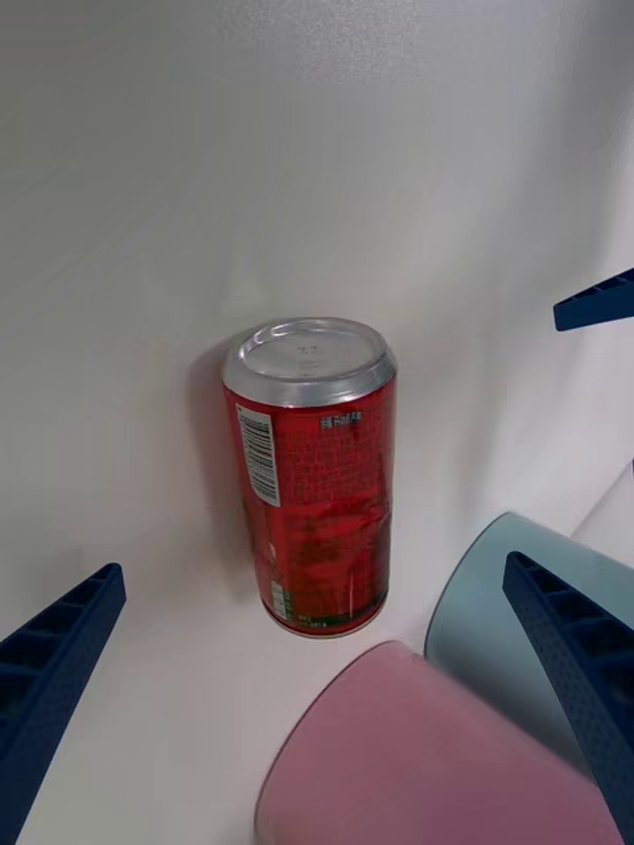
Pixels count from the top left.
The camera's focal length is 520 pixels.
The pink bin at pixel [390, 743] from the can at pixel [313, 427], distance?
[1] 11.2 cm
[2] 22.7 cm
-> 2
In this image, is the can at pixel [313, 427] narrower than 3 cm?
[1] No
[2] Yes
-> 1
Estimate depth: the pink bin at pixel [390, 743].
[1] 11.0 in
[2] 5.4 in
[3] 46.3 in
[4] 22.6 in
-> 1
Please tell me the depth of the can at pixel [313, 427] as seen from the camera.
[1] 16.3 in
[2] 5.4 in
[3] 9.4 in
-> 2
